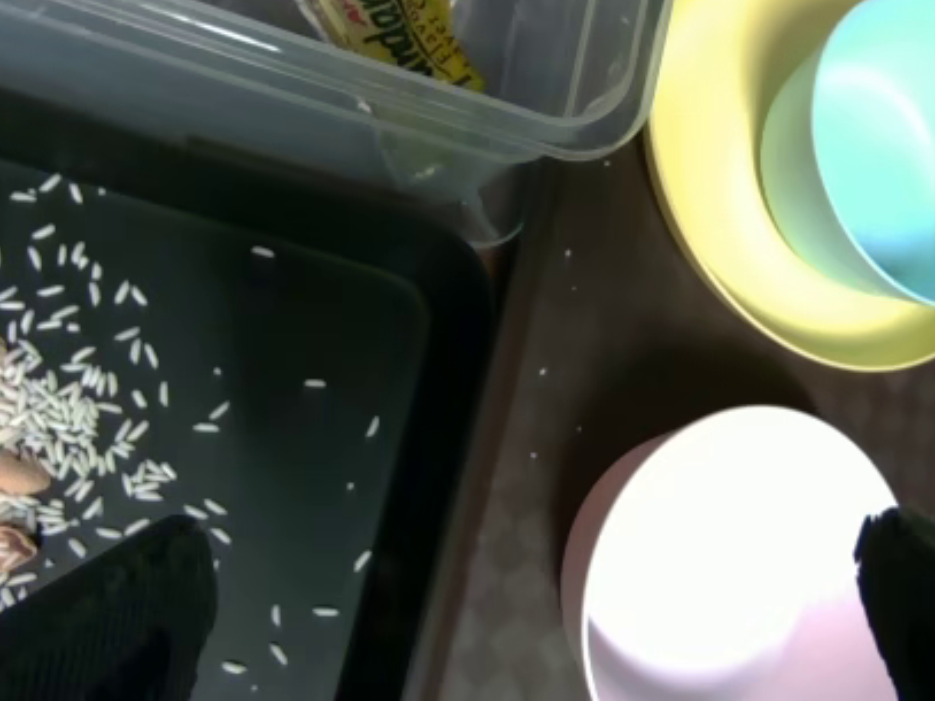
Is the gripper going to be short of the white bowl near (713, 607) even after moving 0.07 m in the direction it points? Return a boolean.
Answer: true
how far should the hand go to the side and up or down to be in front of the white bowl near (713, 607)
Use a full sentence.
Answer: To center the white bowl near (713, 607) on the tool axis, the gripper moves 0.065 m right and 0.145 m down.
